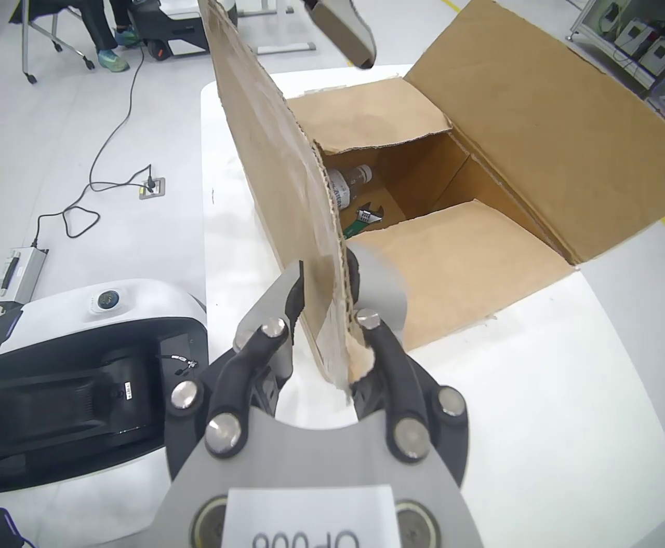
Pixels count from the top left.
- Say the depth of the spot at pixel (561, 490). [mm] Just the number.
= 255
- Between the spot at pixel (147, 248) and the wrench seen at (367, 214), which is further from where the shot was taken?
= spot at pixel (147, 248)
- Can you tell me whether the spot at pixel (410, 185) or the spot at pixel (82, 197) is closer to the camera?
= spot at pixel (410, 185)
- How far into the scene is the spot at pixel (60, 96), counting from the camera? [mm] Just the number.
= 1471
- Depth to the spot at pixel (357, 29), please. [mm] Just the number.
= 140
- Would you say the spot at pixel (71, 353) lies more than 400 millimetres from where the camera is? Reply YES or NO.
= YES.
- How far is the spot at pixel (410, 185) to the spot at pixel (357, 29)? [mm] Just the number.
= 275
- Not the pixel distance, the real one: how far is the spot at pixel (147, 248) from the wrench seen at (367, 214)? [mm] Just the number.
= 1019
